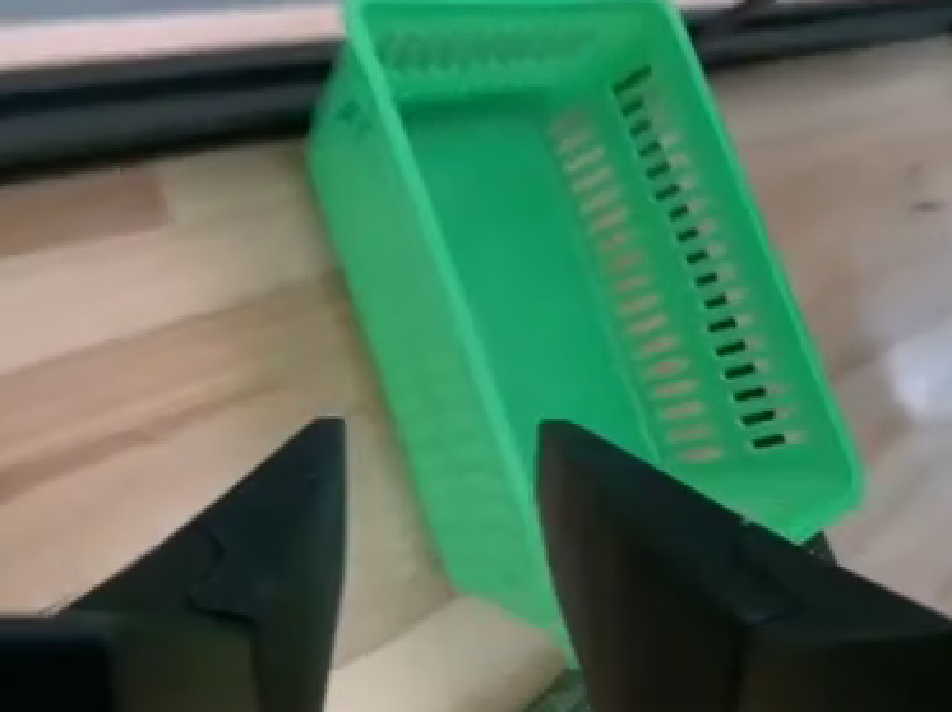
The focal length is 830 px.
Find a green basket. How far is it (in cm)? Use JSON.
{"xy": [572, 236], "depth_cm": 26.7}
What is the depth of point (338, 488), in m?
0.094
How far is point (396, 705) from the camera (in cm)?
20.1
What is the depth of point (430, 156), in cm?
24.9
